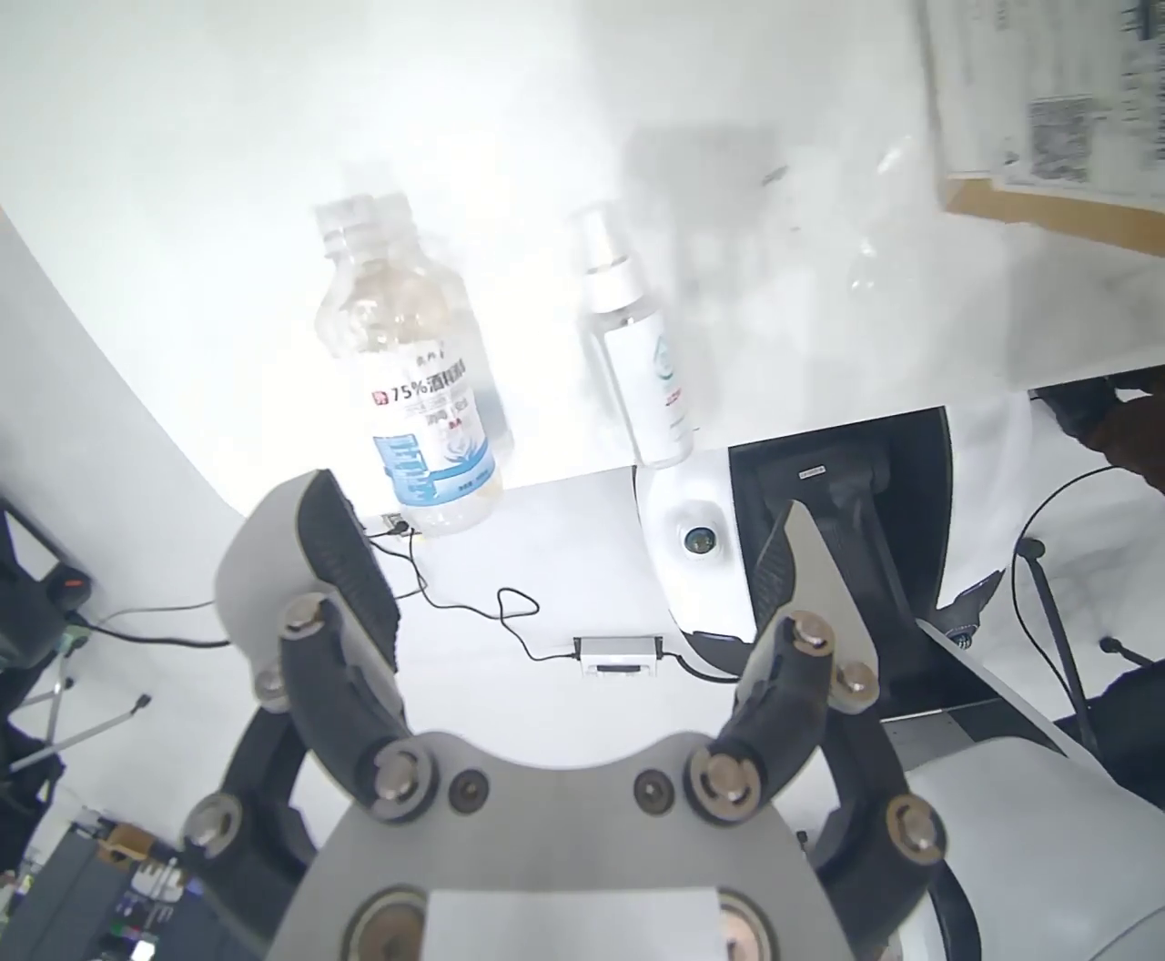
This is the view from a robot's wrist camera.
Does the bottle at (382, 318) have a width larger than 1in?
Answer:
yes
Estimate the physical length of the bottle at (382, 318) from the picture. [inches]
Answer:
7.6
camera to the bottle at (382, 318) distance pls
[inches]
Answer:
8.6
